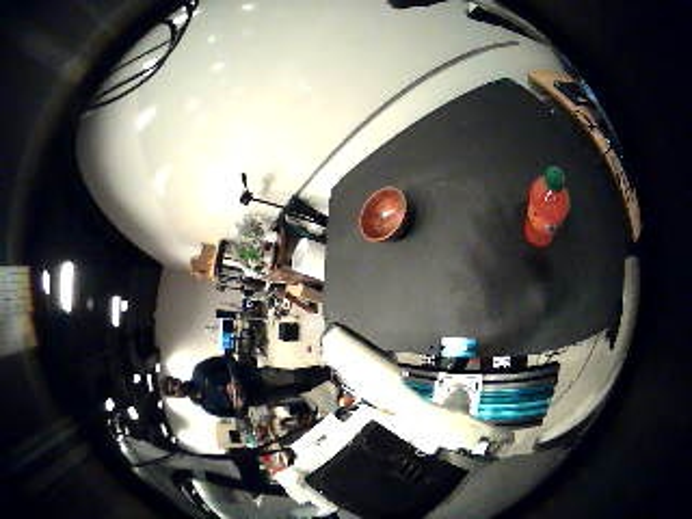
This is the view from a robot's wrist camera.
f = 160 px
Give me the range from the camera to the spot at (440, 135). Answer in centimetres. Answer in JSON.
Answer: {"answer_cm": 50.5}
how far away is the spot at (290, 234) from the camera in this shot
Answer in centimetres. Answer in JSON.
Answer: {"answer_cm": 161.6}
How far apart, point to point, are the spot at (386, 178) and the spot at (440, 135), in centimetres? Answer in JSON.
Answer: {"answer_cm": 29.3}
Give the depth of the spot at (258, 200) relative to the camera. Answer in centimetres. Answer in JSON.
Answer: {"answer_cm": 107.9}
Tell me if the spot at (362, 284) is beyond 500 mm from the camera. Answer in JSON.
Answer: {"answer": true}
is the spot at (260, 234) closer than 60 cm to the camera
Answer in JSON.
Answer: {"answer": false}
